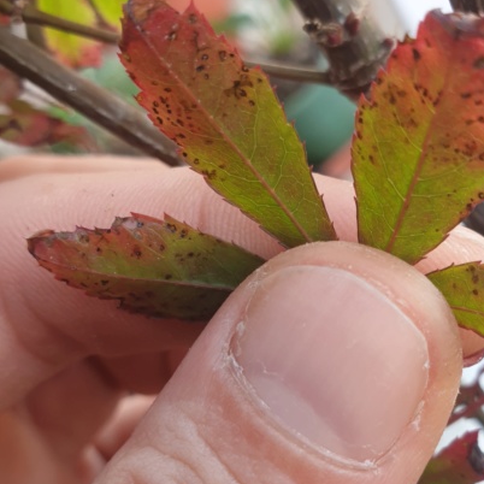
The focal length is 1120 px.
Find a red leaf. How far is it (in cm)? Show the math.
Pixel: (431, 136)
Edges: (393, 252), (472, 16)
Apparent size = sqrt((472 - 393)^2 + (252 - 16)^2) = 249 px
Physical size ≈ 2.0 cm
Depth = focal length * physical size / apparent size = 1120 * 2.0 / 249 = 9.0 cm
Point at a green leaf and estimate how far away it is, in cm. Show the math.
Pixel: (223, 118)
Edges: (131, 0), (317, 238)
Apparent size = sqrt((317 - 131)^2 + (238 - 0)^2) = 302 px
Physical size ≈ 2.6 cm
Depth = focal length * physical size / apparent size = 1120 * 2.6 / 302 = 9.6 cm
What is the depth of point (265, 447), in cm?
10.9
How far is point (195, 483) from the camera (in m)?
0.111
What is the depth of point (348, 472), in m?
0.110
